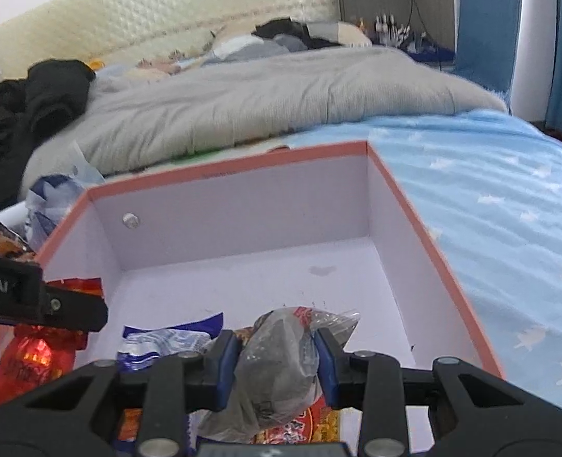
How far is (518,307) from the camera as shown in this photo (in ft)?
0.965

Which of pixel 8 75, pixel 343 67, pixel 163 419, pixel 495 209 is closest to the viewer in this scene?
pixel 163 419

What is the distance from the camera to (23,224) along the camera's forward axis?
0.496 m

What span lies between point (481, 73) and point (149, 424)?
170.4 centimetres

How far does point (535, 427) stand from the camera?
0.052m

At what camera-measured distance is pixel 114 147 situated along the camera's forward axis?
64.5cm

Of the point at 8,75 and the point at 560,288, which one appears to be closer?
the point at 560,288

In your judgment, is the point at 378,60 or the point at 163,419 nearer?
the point at 163,419

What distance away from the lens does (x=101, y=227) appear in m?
0.391

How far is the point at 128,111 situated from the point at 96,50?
1.221m

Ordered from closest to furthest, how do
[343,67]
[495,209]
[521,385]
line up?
[521,385]
[495,209]
[343,67]

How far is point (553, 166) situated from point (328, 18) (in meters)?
1.517

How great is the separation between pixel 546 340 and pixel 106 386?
32.7cm

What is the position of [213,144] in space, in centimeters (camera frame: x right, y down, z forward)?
(-12.0, -15.1, 67.0)

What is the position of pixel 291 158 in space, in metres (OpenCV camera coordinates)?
(0.010, -0.068, 0.368)

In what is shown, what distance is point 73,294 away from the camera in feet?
0.535

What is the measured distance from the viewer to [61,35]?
1494 mm

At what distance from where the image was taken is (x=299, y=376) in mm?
116

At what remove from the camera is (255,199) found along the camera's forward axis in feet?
1.276

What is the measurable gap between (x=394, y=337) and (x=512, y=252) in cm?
17.8

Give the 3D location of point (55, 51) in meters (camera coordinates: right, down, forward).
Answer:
(-1.105, -0.895, 1.523)

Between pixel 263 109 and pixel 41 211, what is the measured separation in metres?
0.415

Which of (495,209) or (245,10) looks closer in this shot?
(495,209)
